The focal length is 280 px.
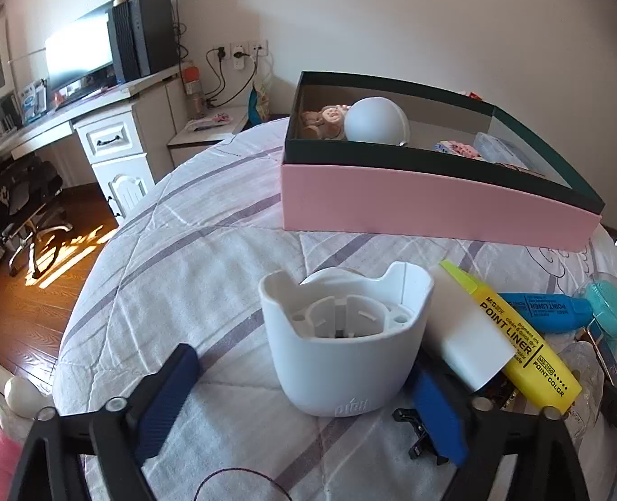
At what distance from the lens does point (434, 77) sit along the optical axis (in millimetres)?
1077

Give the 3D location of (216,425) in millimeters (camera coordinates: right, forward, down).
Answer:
(-35, 88, 68)

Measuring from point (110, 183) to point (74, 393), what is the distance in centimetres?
113.2

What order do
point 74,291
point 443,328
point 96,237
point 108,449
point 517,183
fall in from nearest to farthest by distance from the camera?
point 108,449 < point 443,328 < point 517,183 < point 74,291 < point 96,237

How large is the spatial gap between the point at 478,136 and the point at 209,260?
0.29 metres

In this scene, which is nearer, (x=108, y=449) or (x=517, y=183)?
(x=108, y=449)

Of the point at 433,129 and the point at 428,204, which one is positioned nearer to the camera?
the point at 428,204

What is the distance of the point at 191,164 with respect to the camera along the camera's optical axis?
234mm

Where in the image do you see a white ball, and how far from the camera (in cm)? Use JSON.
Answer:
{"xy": [376, 120], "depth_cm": 15.6}

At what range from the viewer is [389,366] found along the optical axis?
0.08 metres

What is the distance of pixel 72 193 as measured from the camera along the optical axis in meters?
1.54

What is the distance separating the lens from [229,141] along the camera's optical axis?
0.27m

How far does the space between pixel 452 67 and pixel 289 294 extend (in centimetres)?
150.3

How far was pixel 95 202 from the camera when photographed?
144.1 cm

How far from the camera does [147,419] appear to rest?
0.195 feet

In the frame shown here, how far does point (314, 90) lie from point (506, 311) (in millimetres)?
320

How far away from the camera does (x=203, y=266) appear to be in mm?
145

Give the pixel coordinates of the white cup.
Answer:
(340,334)

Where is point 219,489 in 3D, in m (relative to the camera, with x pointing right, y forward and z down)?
(-0.032, 0.070, 0.087)
